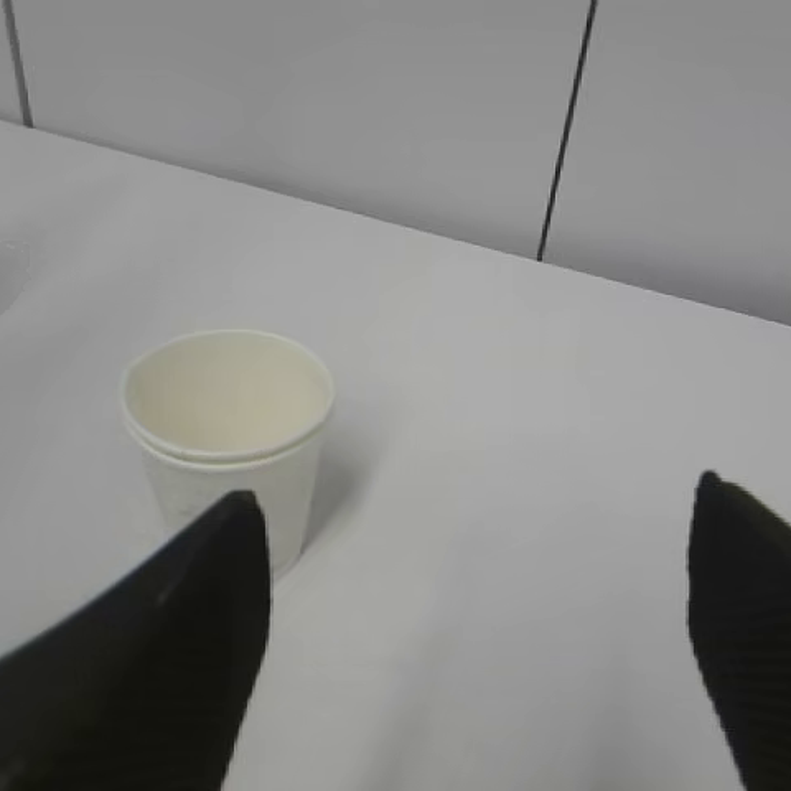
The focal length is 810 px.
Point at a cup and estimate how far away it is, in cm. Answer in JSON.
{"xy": [226, 407], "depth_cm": 33.8}
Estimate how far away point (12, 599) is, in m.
0.32
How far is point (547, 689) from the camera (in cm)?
32.0
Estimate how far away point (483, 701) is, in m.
0.31
